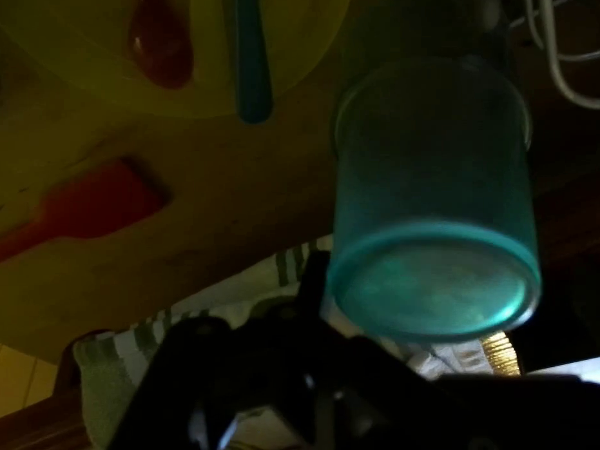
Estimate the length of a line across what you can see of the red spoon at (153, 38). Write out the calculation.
Physical size ~ 3.5 cm
Edges: (129, 44), (187, 30)
Apparent size = sqrt((187 - 129)**2 + (44 - 30)**2) = 60 px
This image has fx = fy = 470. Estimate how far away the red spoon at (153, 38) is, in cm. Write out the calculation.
Depth = focal length * physical size / apparent size = 470 * 3.5 / 60 = 27.4 cm
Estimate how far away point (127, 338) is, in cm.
27.5
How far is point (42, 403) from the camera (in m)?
0.322
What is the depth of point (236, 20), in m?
0.258
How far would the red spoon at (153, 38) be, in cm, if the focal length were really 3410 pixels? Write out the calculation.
Depth = focal length * physical size / apparent size = 3410 * 3.5 / 60 = 198.9 cm
